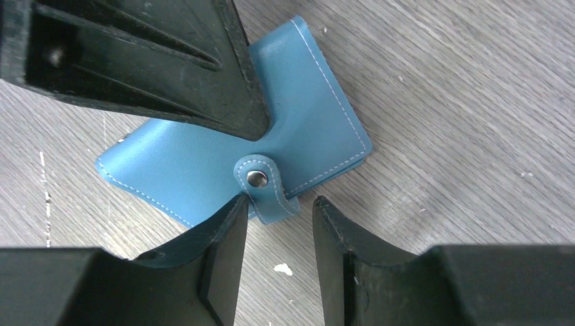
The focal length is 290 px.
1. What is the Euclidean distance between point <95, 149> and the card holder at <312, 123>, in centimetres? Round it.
15 centimetres
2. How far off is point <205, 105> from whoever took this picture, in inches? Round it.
4 inches
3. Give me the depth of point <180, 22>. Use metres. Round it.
0.09 metres
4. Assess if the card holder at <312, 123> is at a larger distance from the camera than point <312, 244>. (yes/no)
No
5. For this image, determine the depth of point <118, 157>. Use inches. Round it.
5 inches
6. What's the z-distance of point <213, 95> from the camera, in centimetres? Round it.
10 centimetres
